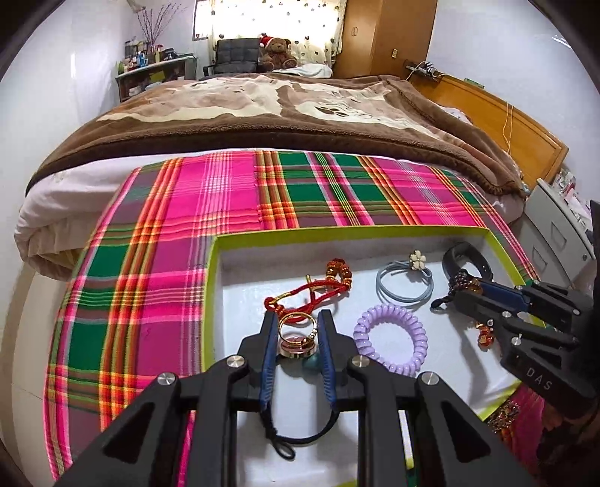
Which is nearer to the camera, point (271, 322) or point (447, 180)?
point (271, 322)

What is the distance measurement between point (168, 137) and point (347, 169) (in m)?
0.339

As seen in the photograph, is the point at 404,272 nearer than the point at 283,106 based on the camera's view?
Yes

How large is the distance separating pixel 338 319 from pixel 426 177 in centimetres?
29.0

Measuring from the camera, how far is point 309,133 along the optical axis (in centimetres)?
39.7

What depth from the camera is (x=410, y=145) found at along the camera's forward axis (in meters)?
0.432

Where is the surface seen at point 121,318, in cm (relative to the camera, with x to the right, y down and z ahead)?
(-12.4, 4.3, 12.4)

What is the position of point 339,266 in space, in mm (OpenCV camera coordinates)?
(31, 6, 165)

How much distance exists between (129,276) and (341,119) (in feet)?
2.445

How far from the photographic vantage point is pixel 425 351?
5.04 inches

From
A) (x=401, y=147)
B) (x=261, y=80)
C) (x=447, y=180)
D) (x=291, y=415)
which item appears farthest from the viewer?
(x=261, y=80)

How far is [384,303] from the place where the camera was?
0.156 meters

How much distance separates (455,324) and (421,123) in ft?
3.878

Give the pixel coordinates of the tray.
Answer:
(503, 258)

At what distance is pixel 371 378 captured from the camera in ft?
0.223

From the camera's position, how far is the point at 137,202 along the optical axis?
20.1 cm

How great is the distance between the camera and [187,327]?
0.132 meters

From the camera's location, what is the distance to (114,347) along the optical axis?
0.110 metres
